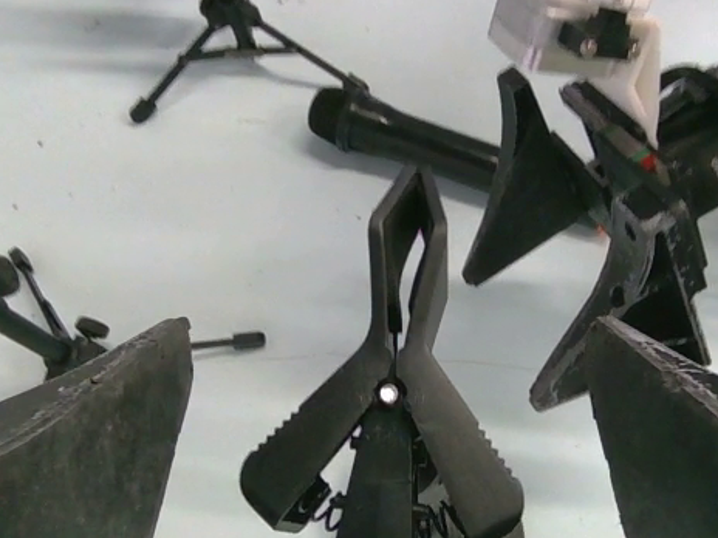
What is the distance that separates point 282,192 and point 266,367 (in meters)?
0.141

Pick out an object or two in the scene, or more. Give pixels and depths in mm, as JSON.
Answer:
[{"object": "tripod legs", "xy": [198, 47], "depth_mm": 546}, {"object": "black microphone", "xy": [413, 143], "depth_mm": 488}]

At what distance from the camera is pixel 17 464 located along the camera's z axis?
0.273 feet

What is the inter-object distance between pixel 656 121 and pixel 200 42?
40.2cm

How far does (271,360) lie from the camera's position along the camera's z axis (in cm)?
46.5

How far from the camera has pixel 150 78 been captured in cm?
59.2

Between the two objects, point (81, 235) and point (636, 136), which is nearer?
point (636, 136)

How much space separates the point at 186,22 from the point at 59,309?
0.289 meters

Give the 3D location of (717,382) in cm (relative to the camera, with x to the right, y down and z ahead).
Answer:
(5.5, 1.7, 10.0)

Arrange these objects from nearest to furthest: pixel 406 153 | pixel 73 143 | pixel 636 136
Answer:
pixel 636 136, pixel 406 153, pixel 73 143

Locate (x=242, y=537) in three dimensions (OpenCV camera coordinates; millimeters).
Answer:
(-71, 165, 418)

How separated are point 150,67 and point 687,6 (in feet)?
1.562

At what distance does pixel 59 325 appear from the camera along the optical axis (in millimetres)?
480

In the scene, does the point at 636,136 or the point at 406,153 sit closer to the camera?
the point at 636,136

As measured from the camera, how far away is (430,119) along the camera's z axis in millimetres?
535

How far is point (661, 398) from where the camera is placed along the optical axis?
0.104m

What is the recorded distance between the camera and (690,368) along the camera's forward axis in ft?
0.346

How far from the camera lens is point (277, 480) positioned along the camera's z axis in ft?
0.407
